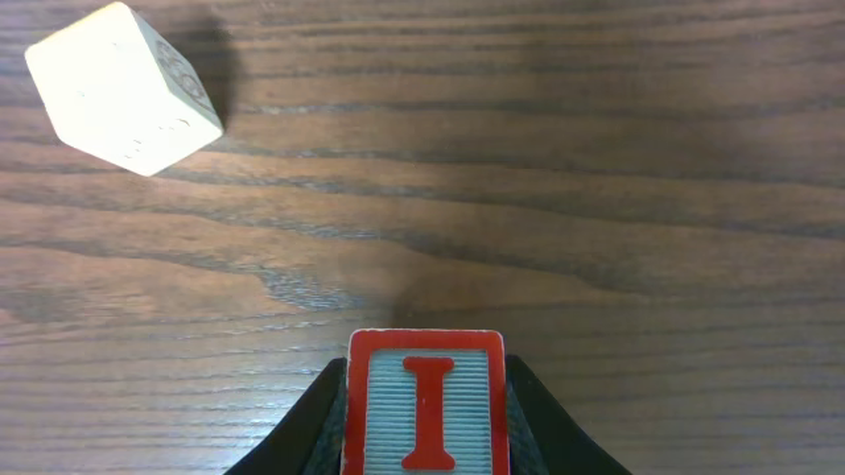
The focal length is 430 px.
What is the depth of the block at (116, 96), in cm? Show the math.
Physical size ≈ 4.0 cm
Edges: (54, 130), (185, 60)
Size in pixels = sqrt((185 - 54)^2 + (130 - 60)^2) = 149 px
Distance from the camera = focal length * physical size / size in pixels = 430 * 4.0 / 149 = 11.5 cm
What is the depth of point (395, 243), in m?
0.127
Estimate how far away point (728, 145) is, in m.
0.125
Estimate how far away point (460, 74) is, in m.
0.135
